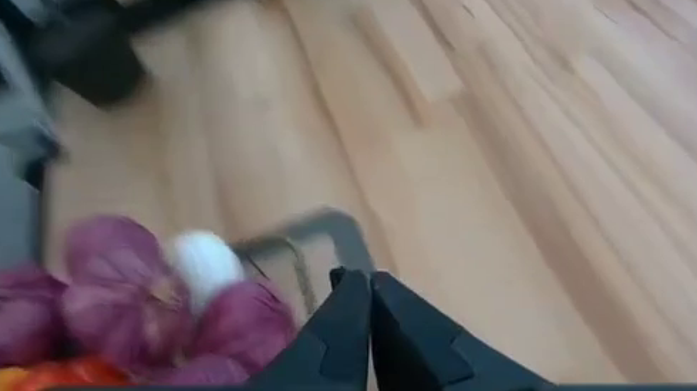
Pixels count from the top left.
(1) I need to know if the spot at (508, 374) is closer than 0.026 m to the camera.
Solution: No
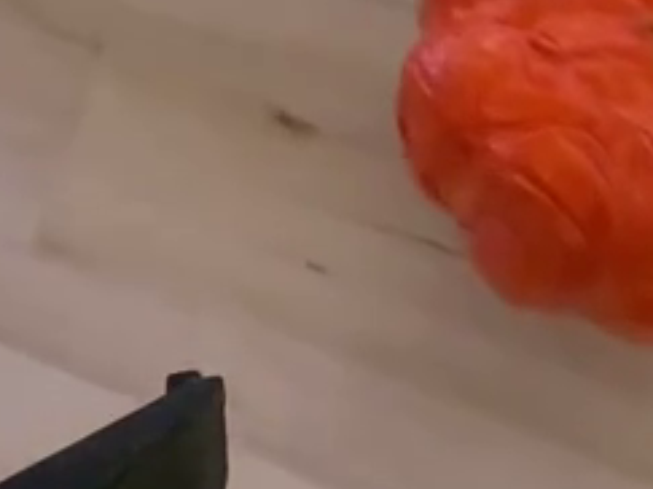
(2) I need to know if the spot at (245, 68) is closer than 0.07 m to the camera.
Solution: No
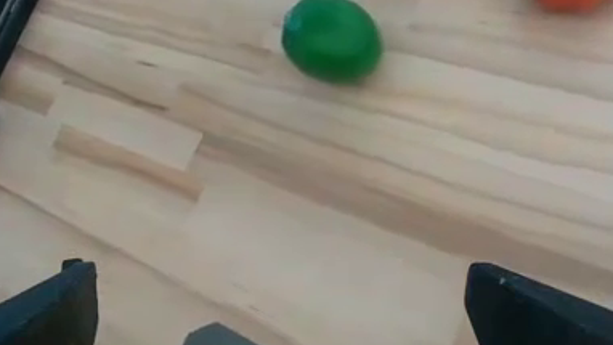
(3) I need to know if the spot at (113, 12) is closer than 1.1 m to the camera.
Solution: Yes
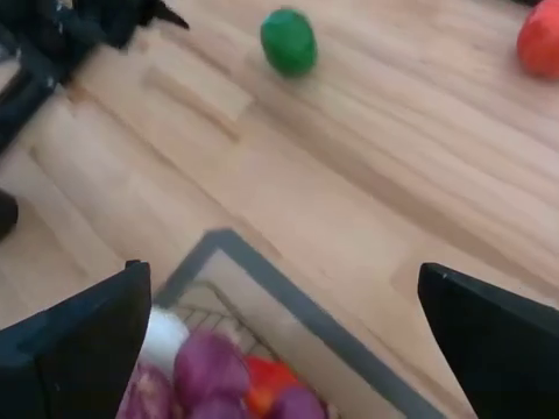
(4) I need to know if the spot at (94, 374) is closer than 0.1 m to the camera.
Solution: Yes
